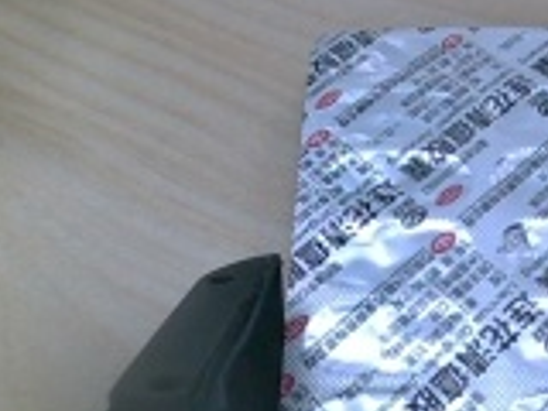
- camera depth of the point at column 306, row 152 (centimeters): 10.2
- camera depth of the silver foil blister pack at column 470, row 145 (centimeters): 9.7
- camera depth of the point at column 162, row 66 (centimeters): 15.3
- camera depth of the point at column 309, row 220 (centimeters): 9.6
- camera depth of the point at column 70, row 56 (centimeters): 15.9
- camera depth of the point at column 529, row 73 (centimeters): 10.7
